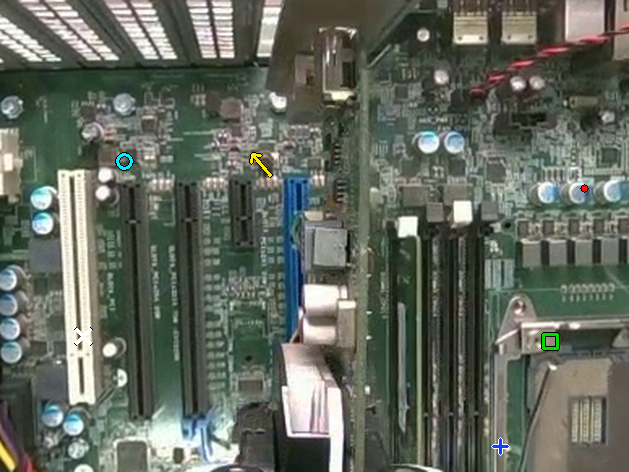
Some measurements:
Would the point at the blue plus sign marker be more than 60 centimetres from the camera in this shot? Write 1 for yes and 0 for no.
0
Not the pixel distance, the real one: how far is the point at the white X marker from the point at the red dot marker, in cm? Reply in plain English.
Straight line: 19.6 centimetres.
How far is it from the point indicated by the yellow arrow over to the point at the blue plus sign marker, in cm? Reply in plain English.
I'd say 15.2 centimetres.
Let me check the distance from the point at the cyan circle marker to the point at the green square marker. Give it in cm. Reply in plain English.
Somewhere around 17.9 centimetres.
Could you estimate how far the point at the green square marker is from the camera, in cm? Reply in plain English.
I'd estimate 25.5 centimetres.
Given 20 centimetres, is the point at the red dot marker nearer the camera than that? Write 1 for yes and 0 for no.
0
